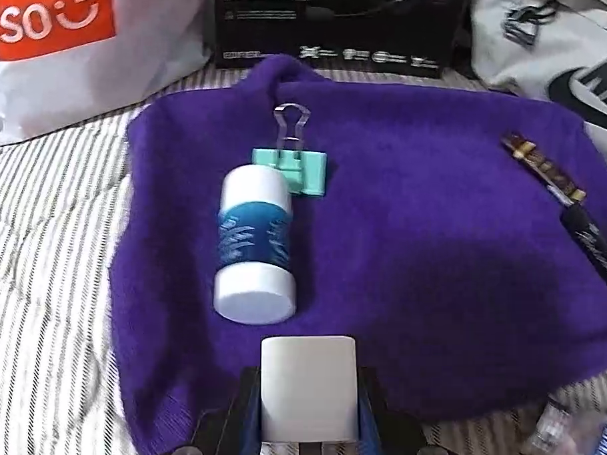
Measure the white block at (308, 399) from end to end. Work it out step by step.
Physical span ≈ 2.8 cm
Edges: (308, 336), (309, 443)
Span in the image = √((309 - 308)² + (443 - 336)²) = 107 px
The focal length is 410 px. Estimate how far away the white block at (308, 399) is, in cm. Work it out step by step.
Distance = focal length · physical span / span in the image = 410 · 2.8 / 107 = 10.7 cm
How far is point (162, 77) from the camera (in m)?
0.284
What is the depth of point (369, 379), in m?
0.109
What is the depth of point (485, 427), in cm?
18.7
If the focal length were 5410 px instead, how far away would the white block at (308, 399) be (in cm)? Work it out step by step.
Distance = focal length · physical span / span in the image = 5410 · 2.8 / 107 = 141.6 cm
